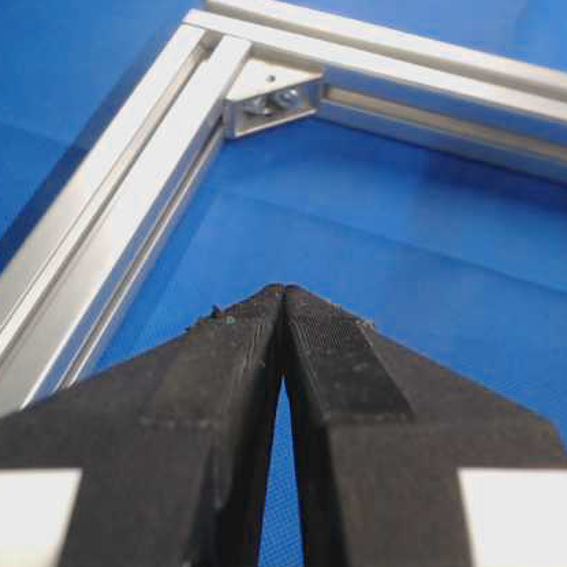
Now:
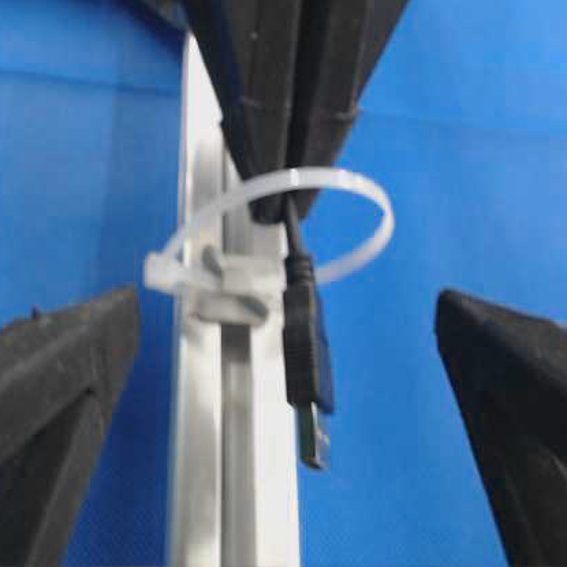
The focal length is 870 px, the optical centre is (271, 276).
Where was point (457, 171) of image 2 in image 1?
out of view
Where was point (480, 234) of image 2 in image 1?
out of view
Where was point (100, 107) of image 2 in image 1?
out of view
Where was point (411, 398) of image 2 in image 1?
out of view
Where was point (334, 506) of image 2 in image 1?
out of view
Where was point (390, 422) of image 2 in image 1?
out of view
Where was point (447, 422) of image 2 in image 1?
out of view
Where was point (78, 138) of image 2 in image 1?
out of view
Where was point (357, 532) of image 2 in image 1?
out of view
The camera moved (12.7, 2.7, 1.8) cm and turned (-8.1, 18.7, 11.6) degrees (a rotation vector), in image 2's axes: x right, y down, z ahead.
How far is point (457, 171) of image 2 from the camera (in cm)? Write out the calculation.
In image 1: out of view, so can't triangulate
Estimated depth ≈ 31.6 cm
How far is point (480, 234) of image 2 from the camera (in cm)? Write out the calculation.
In image 1: out of view, so can't triangulate
Estimated depth ≈ 30.0 cm
